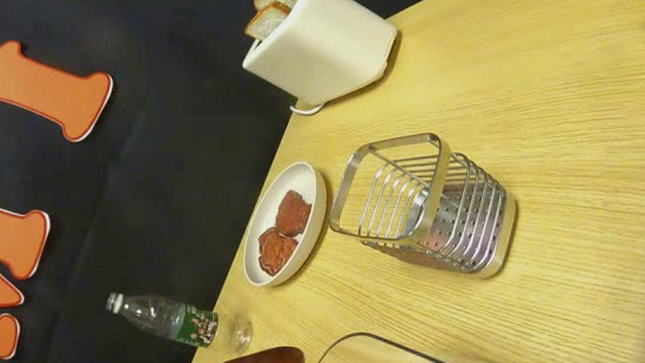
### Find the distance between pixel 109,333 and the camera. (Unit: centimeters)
61.4

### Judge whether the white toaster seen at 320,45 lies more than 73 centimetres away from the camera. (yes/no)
no

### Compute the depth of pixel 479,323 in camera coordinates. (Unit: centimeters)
23.7

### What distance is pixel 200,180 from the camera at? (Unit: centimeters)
72.9

